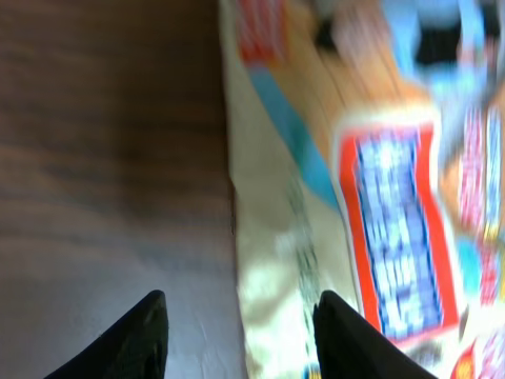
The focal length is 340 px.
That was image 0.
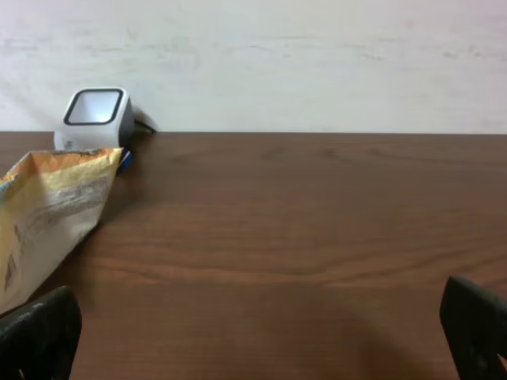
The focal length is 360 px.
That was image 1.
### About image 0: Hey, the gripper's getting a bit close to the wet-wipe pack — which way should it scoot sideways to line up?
Right.

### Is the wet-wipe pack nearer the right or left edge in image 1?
Left.

